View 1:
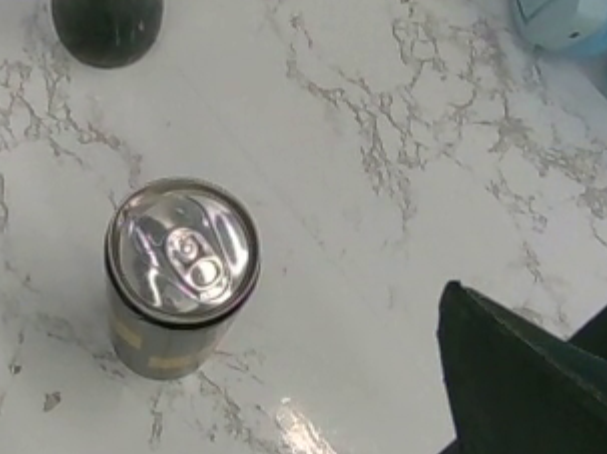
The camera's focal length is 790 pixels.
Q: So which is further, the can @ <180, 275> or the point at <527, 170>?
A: The point at <527, 170>.
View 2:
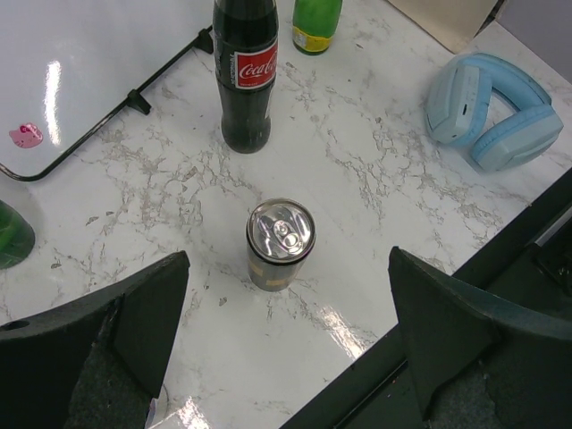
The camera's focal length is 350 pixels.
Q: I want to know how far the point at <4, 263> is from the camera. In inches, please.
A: 14.2 inches.
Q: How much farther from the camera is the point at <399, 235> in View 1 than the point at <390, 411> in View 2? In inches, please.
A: 3.8 inches.
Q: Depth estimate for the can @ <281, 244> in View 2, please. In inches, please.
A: 10.8 inches.
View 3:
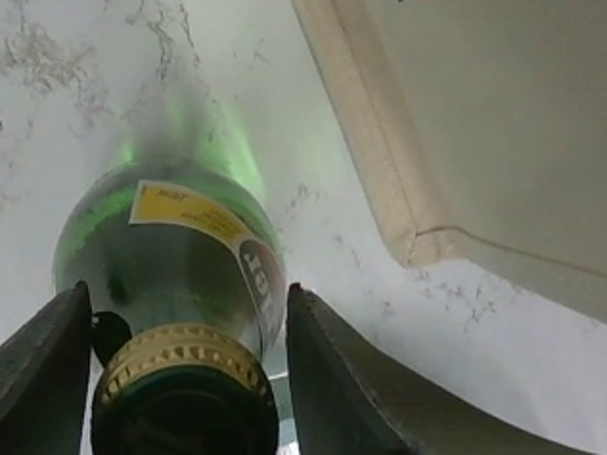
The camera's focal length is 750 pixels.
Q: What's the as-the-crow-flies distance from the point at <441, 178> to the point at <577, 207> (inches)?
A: 3.6 inches.
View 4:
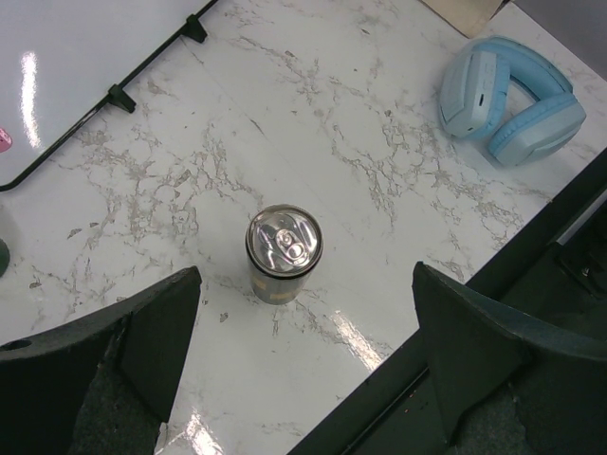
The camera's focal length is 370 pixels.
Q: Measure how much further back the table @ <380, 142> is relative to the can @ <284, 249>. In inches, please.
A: 8.7 inches.
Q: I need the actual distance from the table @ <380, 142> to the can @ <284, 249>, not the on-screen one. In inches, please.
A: 10.9 inches.
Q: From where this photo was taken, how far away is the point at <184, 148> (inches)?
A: 17.5 inches.
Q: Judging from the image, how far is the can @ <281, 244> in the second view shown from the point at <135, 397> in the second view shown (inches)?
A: 7.1 inches.
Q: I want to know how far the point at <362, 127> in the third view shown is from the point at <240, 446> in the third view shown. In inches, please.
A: 7.7 inches.
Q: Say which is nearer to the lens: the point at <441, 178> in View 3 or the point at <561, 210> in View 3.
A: The point at <561, 210> in View 3.
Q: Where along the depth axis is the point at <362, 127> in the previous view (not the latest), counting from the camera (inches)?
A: 11.4 inches.
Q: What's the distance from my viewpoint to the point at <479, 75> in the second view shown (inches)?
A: 17.6 inches.
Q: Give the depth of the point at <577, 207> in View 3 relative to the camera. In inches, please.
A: 7.5 inches.
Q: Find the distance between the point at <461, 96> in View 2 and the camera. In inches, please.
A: 17.4 inches.
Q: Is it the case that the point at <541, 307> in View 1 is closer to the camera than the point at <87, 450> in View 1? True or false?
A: False.
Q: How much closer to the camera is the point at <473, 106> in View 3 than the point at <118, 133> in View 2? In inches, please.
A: 9.9 inches.
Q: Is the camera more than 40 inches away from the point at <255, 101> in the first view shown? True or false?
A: False.
